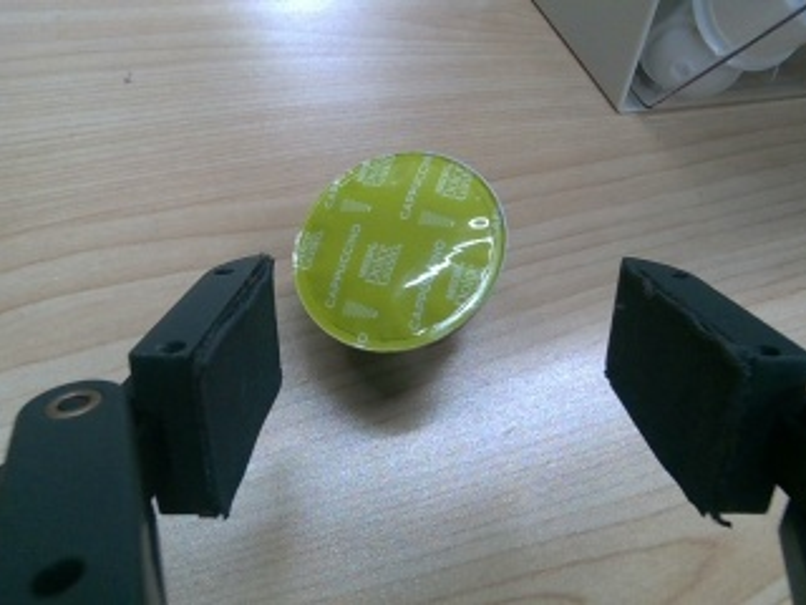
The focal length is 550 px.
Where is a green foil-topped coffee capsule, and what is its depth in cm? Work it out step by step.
Pixel: (401, 243)
Endpoints: (323, 328), (476, 175)
Apparent size = √((476 - 323)² + (328 - 175)²) = 216 px
Real size ≈ 5.2 cm
Distance from the camera = focal length · real size / apparent size = 550 · 5.2 / 216 = 13.2 cm
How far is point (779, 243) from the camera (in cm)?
20.1
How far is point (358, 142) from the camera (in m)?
0.20
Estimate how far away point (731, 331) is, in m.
0.08
